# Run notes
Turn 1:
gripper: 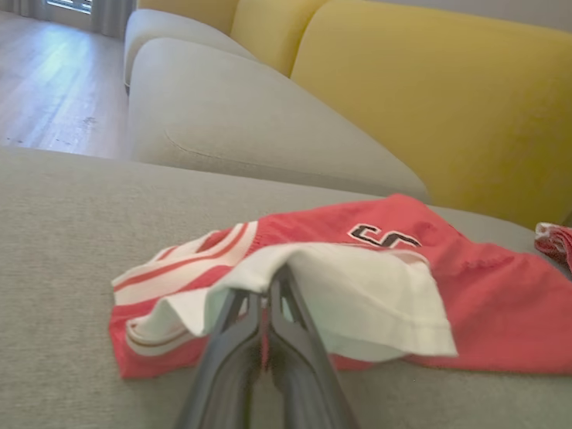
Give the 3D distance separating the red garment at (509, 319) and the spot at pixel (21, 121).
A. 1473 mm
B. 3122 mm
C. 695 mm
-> A. 1473 mm
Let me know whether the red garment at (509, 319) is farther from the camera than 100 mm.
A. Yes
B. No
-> A. Yes
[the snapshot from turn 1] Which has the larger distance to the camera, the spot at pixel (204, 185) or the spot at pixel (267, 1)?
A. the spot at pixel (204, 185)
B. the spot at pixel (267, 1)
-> B. the spot at pixel (267, 1)
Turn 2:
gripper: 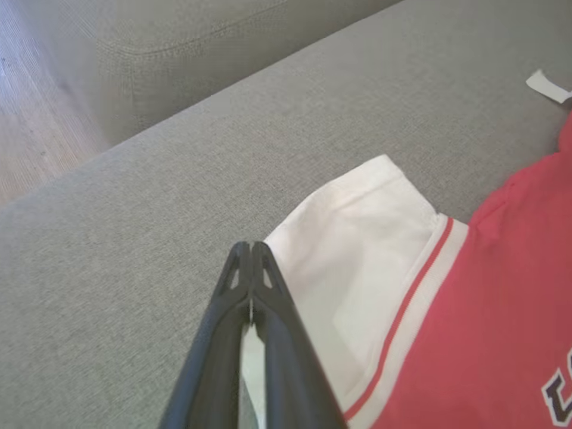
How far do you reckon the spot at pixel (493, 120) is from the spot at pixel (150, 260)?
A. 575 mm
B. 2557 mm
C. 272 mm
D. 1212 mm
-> C. 272 mm
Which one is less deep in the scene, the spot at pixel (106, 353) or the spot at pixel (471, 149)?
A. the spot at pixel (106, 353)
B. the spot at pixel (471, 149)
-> A. the spot at pixel (106, 353)
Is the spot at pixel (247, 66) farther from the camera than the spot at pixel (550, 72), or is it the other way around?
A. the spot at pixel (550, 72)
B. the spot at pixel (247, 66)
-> B. the spot at pixel (247, 66)
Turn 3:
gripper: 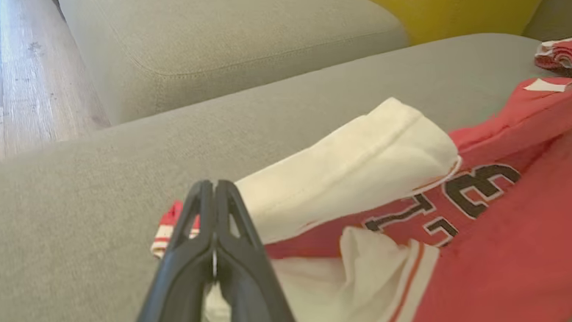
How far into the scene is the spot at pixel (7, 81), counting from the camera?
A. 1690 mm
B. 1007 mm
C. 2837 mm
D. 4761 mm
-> B. 1007 mm
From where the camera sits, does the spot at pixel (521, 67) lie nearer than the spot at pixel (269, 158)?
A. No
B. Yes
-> A. No
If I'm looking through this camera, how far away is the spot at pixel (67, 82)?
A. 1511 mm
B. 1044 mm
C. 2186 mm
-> B. 1044 mm
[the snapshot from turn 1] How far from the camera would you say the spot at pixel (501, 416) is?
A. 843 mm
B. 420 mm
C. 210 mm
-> C. 210 mm
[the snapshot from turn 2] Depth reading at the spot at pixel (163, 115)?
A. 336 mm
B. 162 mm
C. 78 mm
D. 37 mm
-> A. 336 mm
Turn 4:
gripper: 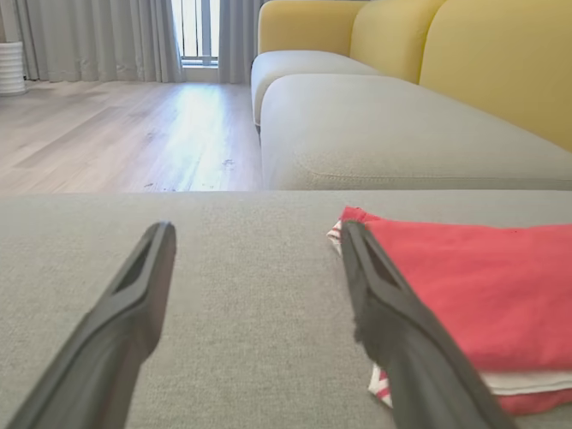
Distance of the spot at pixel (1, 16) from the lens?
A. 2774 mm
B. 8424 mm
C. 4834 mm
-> A. 2774 mm
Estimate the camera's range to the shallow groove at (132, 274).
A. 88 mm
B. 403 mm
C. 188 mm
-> A. 88 mm
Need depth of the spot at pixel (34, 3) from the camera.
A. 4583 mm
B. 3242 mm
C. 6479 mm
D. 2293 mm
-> B. 3242 mm
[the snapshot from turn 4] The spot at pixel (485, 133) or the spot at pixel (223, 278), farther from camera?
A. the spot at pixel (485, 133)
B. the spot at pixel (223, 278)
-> A. the spot at pixel (485, 133)
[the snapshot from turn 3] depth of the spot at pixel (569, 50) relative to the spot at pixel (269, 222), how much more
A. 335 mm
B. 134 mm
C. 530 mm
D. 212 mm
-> A. 335 mm
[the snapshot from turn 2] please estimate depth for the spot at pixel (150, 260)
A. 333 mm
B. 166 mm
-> B. 166 mm
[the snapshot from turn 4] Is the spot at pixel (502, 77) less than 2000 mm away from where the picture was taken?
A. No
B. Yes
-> B. Yes
